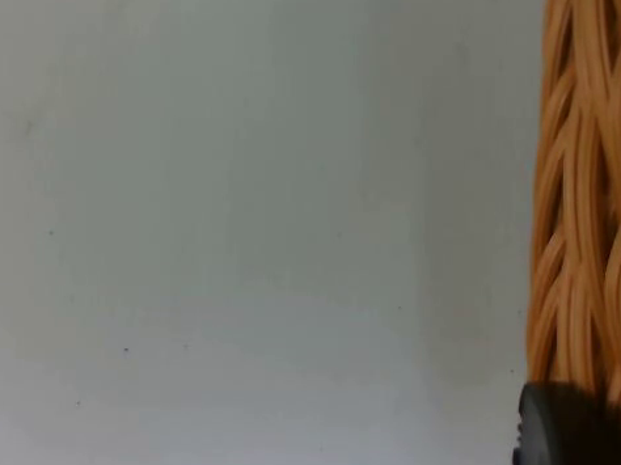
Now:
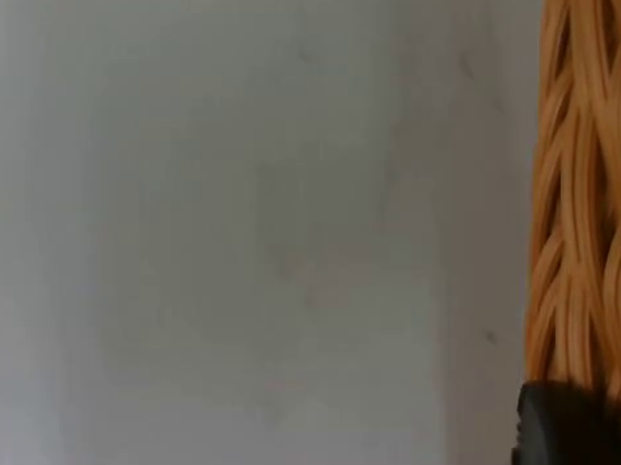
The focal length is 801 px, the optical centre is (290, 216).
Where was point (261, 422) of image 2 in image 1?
[460, 70]
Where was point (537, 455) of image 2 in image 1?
on the gripper
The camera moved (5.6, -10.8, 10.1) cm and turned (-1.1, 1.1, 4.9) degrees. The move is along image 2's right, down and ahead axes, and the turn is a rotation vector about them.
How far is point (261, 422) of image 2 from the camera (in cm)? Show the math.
In image 1: (460, 70)
Lens distortion: small
Corrected for the turn = (460, 70) rotated by (1.1, -1.1, -4.9) degrees = (431, 41)
Disparity in y = 41 - 422 = -381 px
Pixels from centre = 41 - 216 = -175 px
Depth = (focal length * move down - pixels from centre * move ahead) / disparity = (801 * (-10.8) - (-175) * 10.1) / (-381) = (-8650.8 - (-1767.5)) / (-381) = -6883.3 / (-381) = 18.1 cm
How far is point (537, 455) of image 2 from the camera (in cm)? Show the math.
In image 1: it moves with the camera, so can't triangulate
Estimated depth ≈ 11.9 cm
